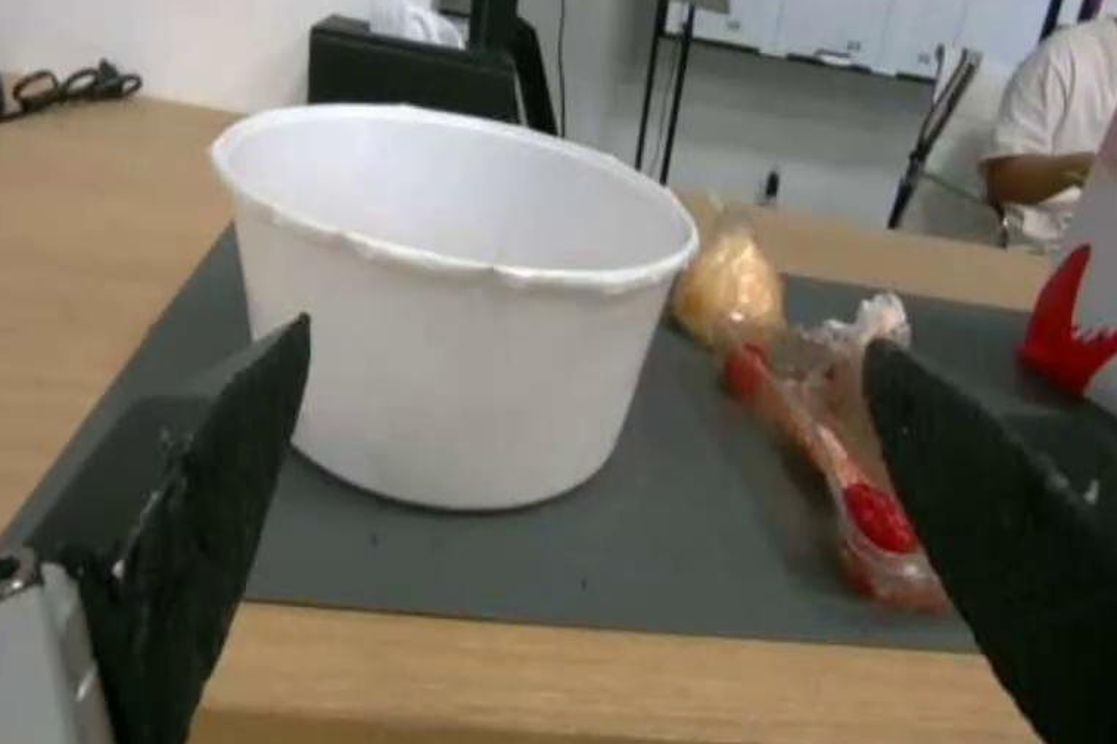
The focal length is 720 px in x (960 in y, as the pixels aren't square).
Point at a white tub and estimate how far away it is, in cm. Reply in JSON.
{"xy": [457, 361], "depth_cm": 27.9}
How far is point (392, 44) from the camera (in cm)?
69.4
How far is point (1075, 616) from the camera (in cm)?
7.9
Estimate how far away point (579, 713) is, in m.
0.25
